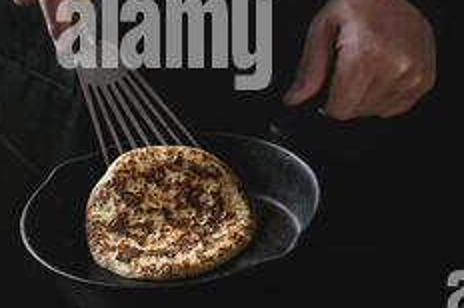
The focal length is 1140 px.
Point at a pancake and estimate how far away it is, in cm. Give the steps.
Position in the image: (167, 215)
Edges: (87, 223), (251, 207)
Apparent span = sqrt((251 - 87)^2 + (223 - 207)^2) = 165 px
Physical span ≈ 11.7 cm
Depth = focal length * physical span / apparent span = 1140 * 11.7 / 165 = 80.8 cm
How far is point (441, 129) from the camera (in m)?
1.034
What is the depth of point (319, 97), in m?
0.840
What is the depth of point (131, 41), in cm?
95.8
